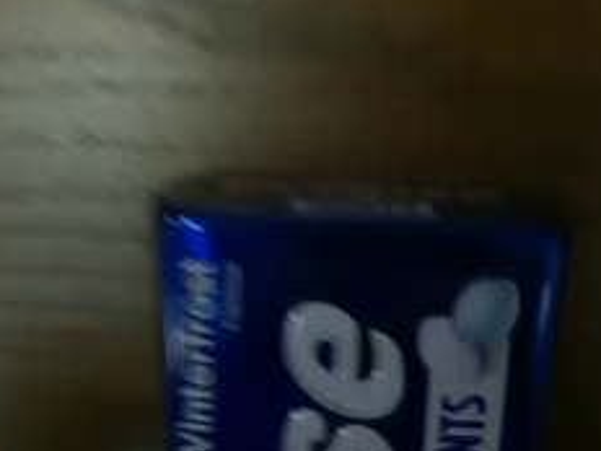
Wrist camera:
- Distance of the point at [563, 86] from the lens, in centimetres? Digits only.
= 9.4
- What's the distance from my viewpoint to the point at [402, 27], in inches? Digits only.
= 3.7
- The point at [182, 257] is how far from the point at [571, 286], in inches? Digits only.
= 1.9
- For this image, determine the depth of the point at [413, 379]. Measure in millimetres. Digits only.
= 75
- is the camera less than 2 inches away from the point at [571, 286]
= No
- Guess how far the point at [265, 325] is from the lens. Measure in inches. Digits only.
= 3.0
